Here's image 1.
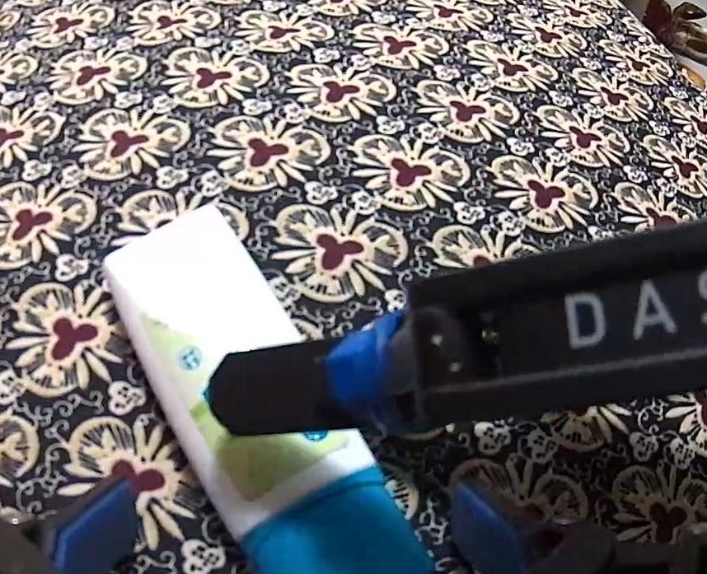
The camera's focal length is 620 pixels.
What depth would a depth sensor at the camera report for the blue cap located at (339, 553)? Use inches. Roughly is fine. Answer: roughly 5in
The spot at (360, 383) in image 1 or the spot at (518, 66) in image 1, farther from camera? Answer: the spot at (518, 66) in image 1
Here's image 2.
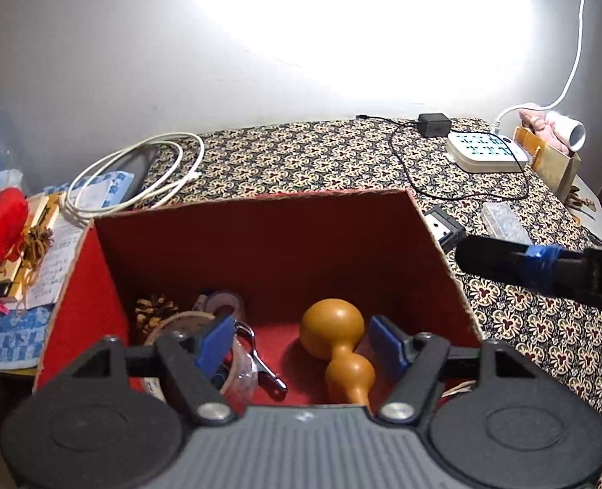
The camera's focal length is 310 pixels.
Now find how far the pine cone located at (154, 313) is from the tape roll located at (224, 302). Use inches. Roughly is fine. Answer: roughly 3in
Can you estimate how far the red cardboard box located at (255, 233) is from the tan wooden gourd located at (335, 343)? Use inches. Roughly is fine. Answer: roughly 5in
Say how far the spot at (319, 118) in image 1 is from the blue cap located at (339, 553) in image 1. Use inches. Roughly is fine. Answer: roughly 6in
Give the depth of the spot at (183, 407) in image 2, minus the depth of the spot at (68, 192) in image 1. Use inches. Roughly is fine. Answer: -5in
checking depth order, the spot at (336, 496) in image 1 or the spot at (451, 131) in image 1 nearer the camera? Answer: the spot at (336, 496) in image 1
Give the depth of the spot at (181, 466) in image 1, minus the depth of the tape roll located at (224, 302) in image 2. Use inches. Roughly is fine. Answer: -6in
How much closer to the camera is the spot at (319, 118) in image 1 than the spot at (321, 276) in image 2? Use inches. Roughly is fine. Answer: 3in
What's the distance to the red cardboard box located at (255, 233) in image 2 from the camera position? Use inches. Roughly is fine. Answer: roughly 11in
